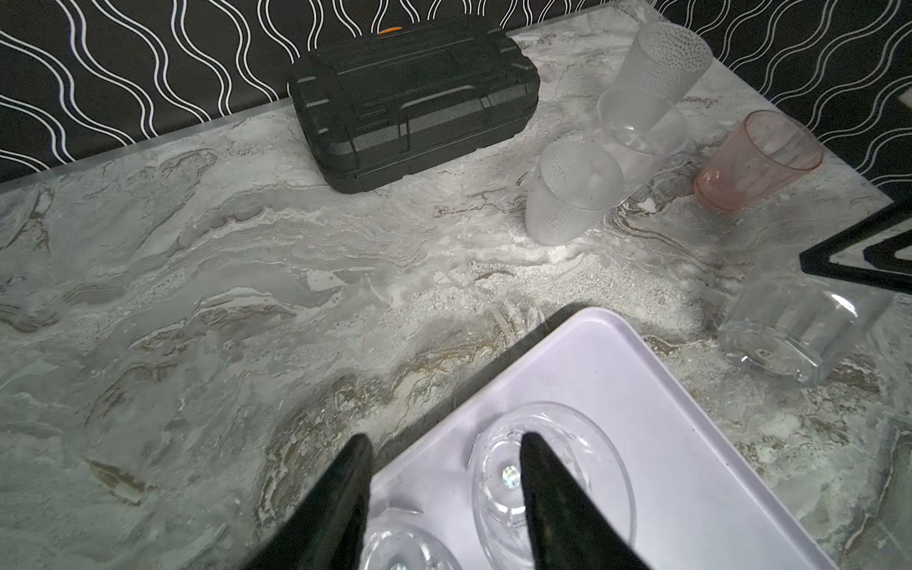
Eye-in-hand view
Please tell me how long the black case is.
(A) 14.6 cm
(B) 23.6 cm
B
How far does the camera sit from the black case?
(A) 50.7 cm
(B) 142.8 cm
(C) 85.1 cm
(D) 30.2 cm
D
